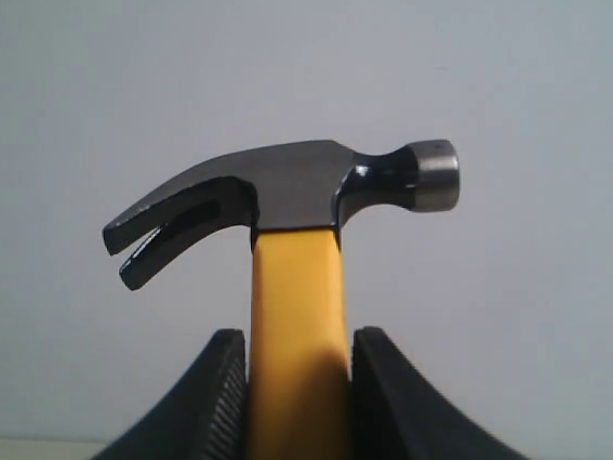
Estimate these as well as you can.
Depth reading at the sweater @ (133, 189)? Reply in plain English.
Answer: The camera can't see the sweater from here.
how far is it the hammer @ (293, 191) to the spot at pixel (334, 352)
Reply in plain English.
Answer: roughly 4.1cm
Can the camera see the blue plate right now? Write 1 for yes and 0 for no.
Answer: 0
